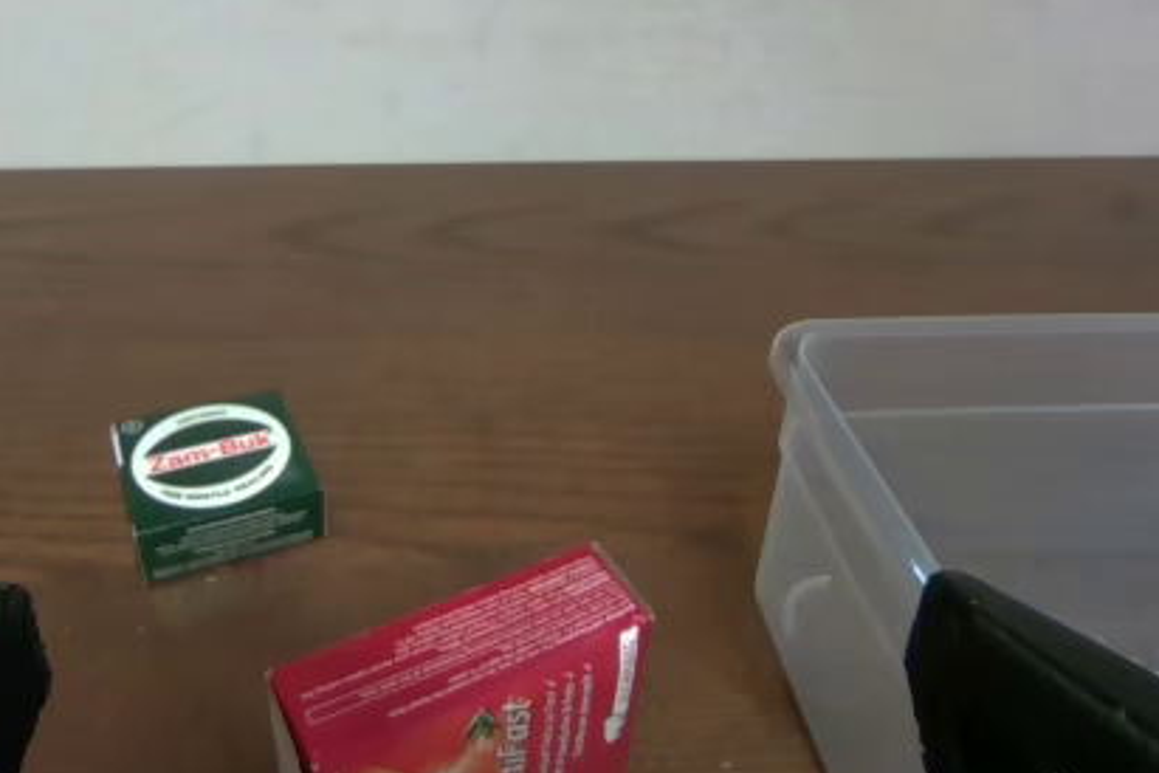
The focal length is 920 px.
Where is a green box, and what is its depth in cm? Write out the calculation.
Position in the image: (212, 458)
Opposite edges: (125, 505), (308, 459)
Span in the image = √((308 − 125)² + (505 − 459)²) = 189 px
True span ≈ 6.3 cm
Depth = focal length × true span ÷ span in the image = 920 × 6.3 ÷ 189 = 30.7 cm
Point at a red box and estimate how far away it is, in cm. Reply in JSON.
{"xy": [458, 709], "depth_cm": 19.5}
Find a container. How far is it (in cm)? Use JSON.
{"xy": [1098, 458], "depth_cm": 30.1}
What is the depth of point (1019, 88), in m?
0.625
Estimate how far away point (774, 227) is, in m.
0.551
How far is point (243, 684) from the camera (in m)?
0.277
